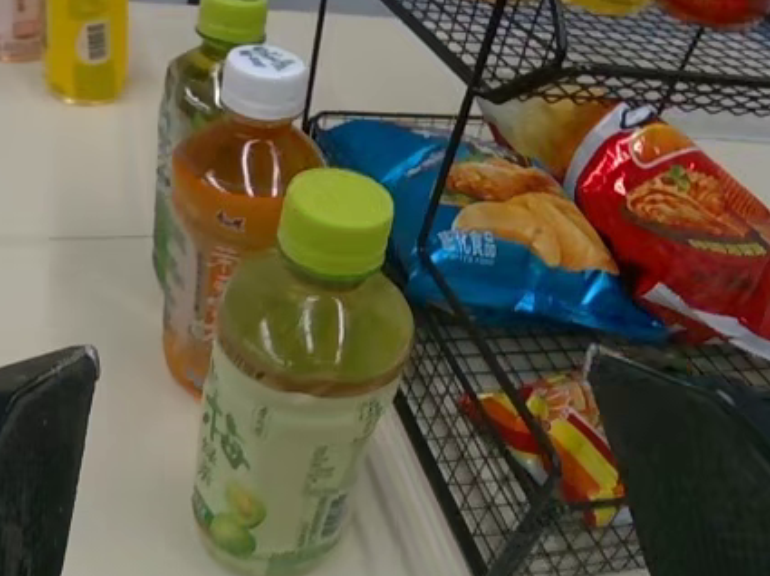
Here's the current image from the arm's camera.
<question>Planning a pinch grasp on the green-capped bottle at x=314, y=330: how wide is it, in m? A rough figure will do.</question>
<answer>0.06 meters.</answer>
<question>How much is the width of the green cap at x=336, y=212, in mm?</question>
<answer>30 millimeters.</answer>
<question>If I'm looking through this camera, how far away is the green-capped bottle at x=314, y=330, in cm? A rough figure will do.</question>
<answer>20 centimeters.</answer>
